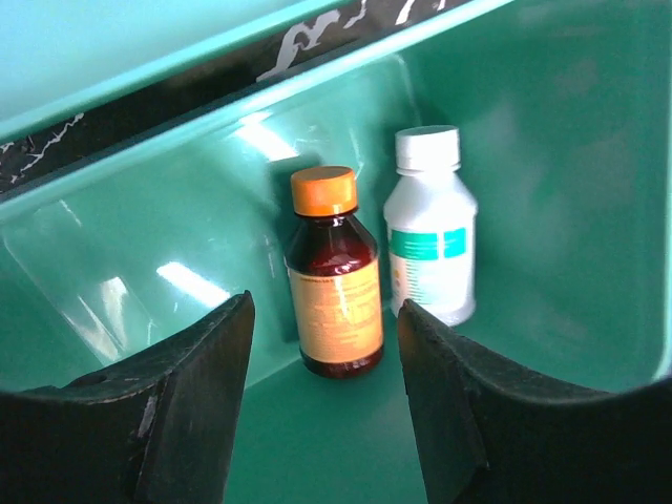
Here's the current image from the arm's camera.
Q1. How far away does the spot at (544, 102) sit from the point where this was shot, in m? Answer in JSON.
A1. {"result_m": 0.149}

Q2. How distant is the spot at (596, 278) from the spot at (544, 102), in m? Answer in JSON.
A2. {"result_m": 0.072}

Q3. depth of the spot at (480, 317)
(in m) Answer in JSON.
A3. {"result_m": 0.219}

